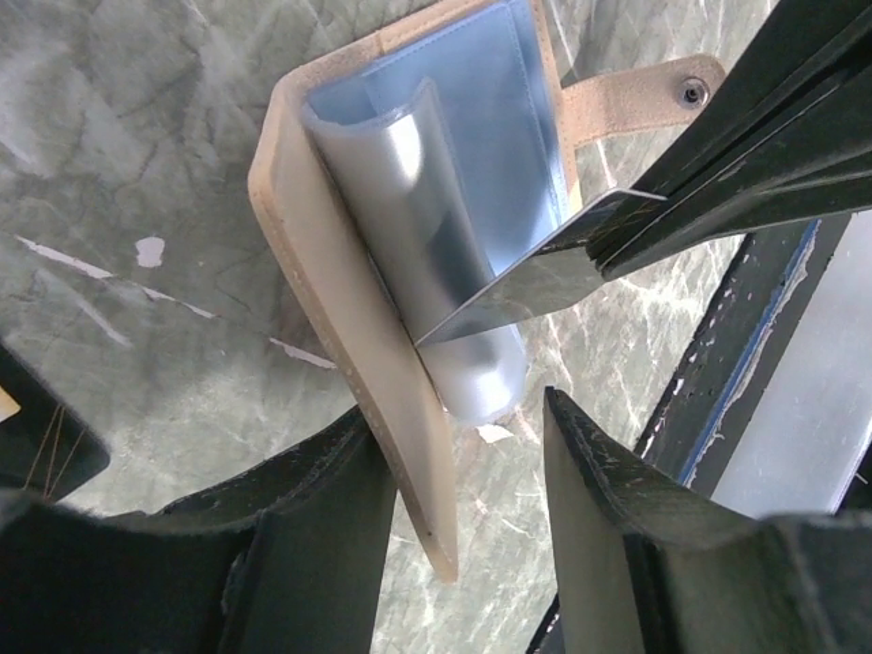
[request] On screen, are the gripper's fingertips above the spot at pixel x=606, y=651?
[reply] Yes.
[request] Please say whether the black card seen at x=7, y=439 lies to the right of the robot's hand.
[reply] No.
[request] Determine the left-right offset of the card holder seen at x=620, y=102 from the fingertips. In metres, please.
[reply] Right: 0.044 m.
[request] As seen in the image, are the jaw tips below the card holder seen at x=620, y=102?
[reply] Yes.
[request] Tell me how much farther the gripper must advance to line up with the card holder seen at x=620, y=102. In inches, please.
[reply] 3.6 in.
